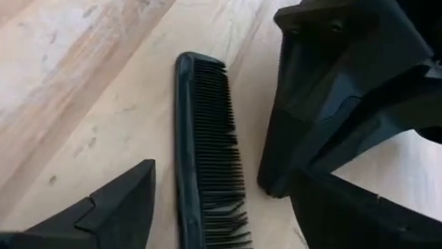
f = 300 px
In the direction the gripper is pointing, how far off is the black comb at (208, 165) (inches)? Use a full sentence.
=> Looking down the gripper's axis, the fingertips are behind the black comb at (208, 165) by 0.3 in.
